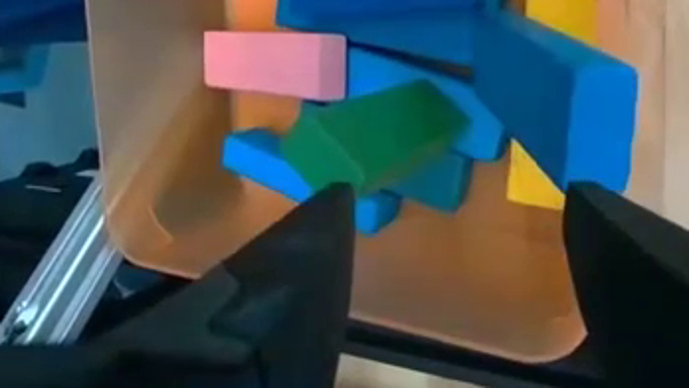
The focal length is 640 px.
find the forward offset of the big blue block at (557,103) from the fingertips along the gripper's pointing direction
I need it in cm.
3.5cm
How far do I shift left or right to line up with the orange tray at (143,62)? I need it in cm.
11.4cm to the left
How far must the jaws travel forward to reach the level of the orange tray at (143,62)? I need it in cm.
14.4cm
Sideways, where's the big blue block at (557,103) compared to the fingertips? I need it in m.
0.022m to the right
